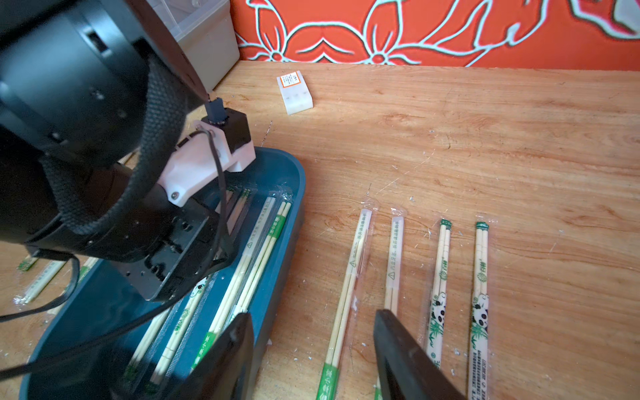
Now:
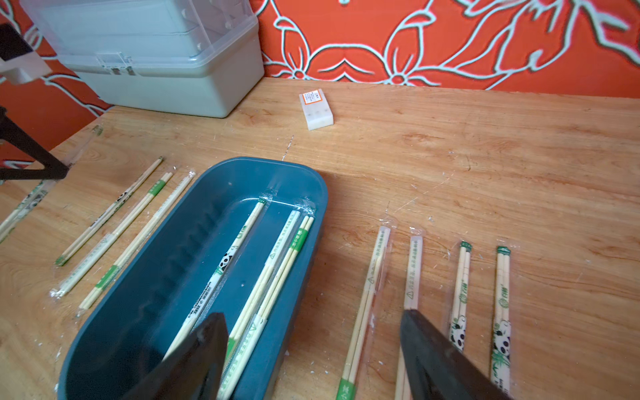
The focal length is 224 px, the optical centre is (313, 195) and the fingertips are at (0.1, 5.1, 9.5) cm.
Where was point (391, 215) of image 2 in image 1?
[373, 197]
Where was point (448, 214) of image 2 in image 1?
[429, 193]
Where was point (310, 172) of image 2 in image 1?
[289, 157]
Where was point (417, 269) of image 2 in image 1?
[399, 249]
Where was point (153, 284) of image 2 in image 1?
[120, 281]
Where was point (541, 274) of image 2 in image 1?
[518, 246]
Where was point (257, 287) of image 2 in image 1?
[235, 278]
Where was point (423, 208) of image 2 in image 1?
[404, 188]
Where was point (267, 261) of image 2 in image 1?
[245, 251]
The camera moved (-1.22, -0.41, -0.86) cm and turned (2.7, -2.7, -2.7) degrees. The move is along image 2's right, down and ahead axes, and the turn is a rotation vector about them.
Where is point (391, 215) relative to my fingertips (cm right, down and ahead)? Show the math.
Same point in image 1: (373, 197)
Lens distortion: small
With the camera's turn undone = (373, 197) rotated by (-2.7, 2.7, 2.7) degrees = (384, 211)
Parallax in x = 384 - 391 = -7 px, too small to triangulate
Depth: about 28.1 cm
Right of the camera: about 9.8 cm
Down from the camera: about 2.3 cm
Offset = (right, down, depth) - fingertips = (9.8, 2.3, 28.1) - (0.1, 5.1, 9.5) = (9.7, -2.8, 18.6) cm
Is that point where the fingertips would close? no
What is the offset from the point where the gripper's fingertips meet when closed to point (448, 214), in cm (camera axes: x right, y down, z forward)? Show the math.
Same point in image 1: (429, 193)
Lens distortion: small
With the camera's turn undone = (429, 193) rotated by (-2.7, 2.7, 2.7) degrees = (443, 210)
Parallax in x = 443 - 448 = -5 px, too small to triangulate
Depth: about 27.1 cm
Right of the camera: about 16.3 cm
Down from the camera: about 2.1 cm
Offset = (right, down, depth) - fingertips = (16.3, 2.1, 27.1) - (0.1, 5.1, 9.5) = (16.2, -3.0, 17.6) cm
Is that point where the fingertips would close? no
